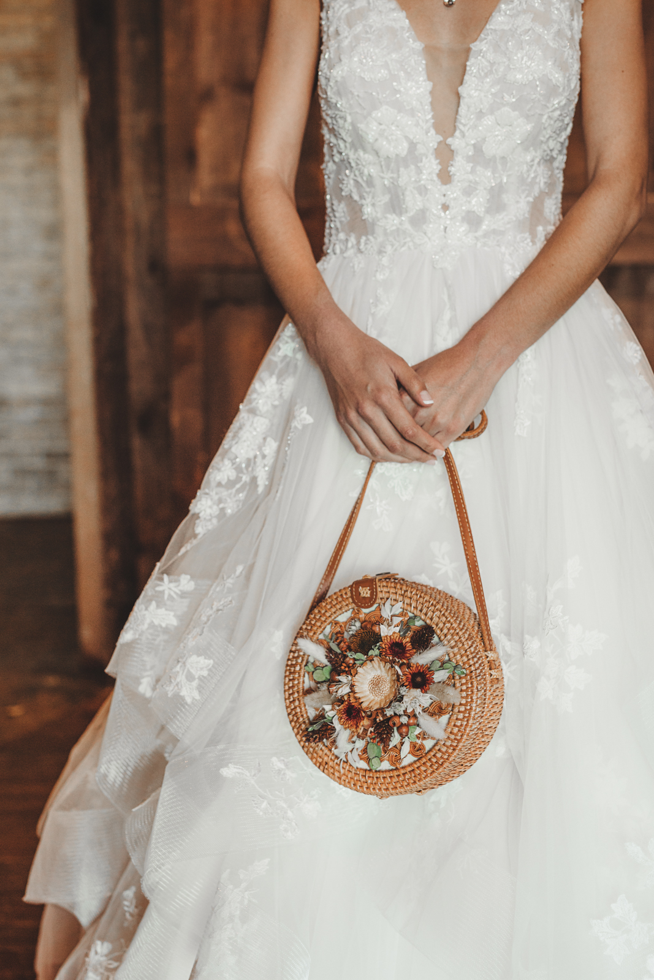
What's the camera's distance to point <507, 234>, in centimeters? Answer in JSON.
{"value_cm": 118.2}
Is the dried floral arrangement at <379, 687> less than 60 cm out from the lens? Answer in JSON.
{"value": false}
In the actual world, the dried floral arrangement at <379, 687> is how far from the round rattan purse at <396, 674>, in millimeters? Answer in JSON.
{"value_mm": 18}
